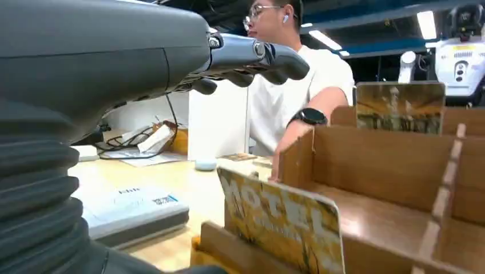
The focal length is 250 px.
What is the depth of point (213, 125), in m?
0.617
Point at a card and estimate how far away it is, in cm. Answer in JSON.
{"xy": [396, 107], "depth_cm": 17.0}
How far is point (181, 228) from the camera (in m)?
0.259
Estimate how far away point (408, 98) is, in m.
0.164
